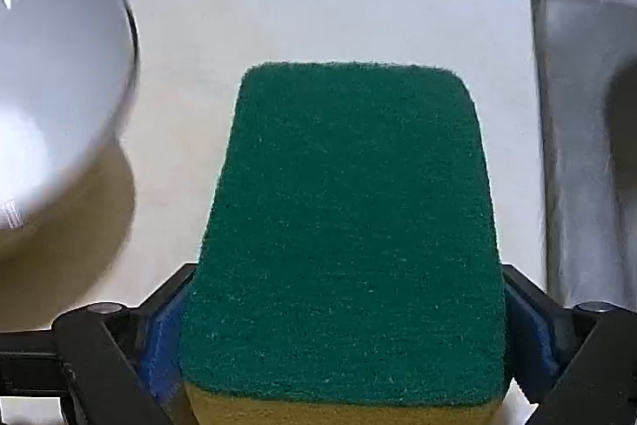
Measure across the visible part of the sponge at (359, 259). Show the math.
Real size: about 5.6 cm
Opposite edges: (198, 259), (499, 259)
Size in the image = 499 - 198 = 301 px
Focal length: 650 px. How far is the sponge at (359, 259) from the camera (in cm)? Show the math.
Depth = focal length * real size / size in the image = 650 * 5.6 / 301 = 12.1 cm
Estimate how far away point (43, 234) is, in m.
0.187
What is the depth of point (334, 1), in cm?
31.2
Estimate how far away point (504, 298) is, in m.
0.114
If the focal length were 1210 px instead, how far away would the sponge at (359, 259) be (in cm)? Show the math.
Depth = focal length * real size / size in the image = 1210 * 5.6 / 301 = 22.5 cm
